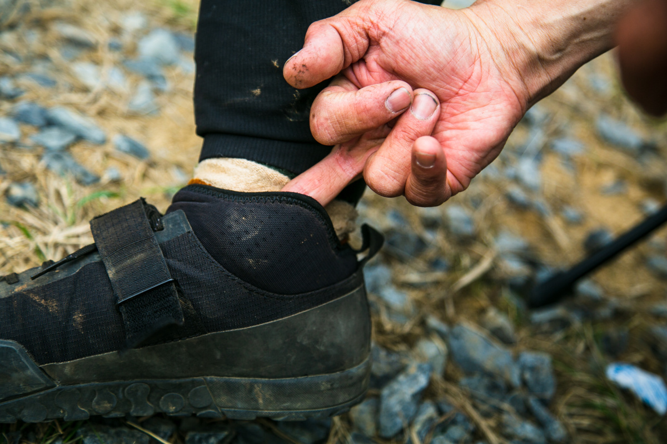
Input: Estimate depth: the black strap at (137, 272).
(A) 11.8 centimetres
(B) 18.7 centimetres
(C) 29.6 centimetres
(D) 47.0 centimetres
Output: (C) 29.6 centimetres
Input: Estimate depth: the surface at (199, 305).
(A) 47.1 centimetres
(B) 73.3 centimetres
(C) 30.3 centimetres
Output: (C) 30.3 centimetres
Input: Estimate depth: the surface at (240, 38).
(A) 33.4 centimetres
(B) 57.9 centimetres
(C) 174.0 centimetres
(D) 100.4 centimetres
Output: (A) 33.4 centimetres
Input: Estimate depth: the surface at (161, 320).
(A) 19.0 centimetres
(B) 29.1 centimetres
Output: (B) 29.1 centimetres
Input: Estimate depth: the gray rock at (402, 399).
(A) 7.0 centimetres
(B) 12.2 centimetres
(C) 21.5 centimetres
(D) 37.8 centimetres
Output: (D) 37.8 centimetres
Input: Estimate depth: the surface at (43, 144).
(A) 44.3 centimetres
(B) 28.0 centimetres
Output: (A) 44.3 centimetres
